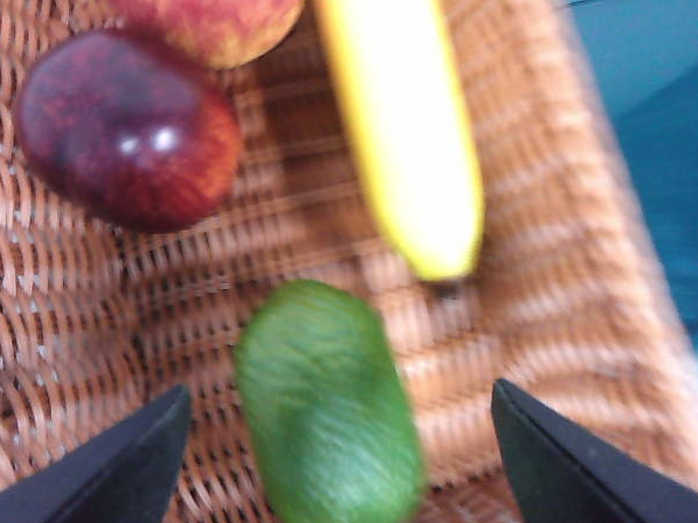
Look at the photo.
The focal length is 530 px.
Tell me the horizontal and vertical moves to align the end effector with the smooth yellow banana at <406, 128>.
right by 2.0 cm; up by 5.3 cm
Tell me the horizontal and vertical moves to align the end effector with the avocado at <329, 419>.
left by 0.5 cm; down by 1.8 cm
Tell me the horizontal and vertical moves to align the end effector with the dark maroon round fruit at <129, 128>.
left by 6.2 cm; up by 5.6 cm
Would the hand remain short of the avocado at <329, 419> following a 4 cm forward move along its axis?
no
How far does the arm still need to advance before the fingertips are even with the smooth yellow banana at <406, 128>?
7.5 cm
